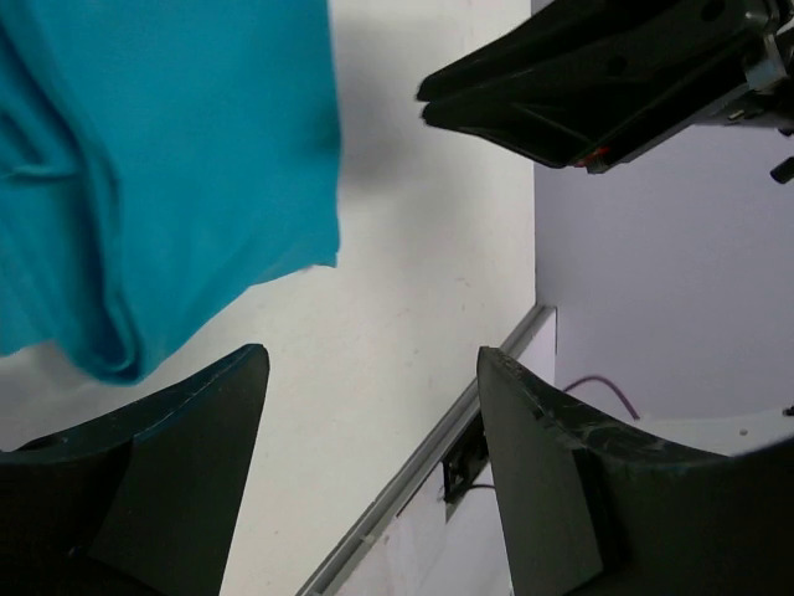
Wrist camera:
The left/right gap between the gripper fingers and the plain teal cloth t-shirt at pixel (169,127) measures 9.0 cm left.
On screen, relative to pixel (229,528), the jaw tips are higher.
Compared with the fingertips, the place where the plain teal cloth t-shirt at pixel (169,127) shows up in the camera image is higher.
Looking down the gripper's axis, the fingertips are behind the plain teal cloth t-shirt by 10.9 cm.
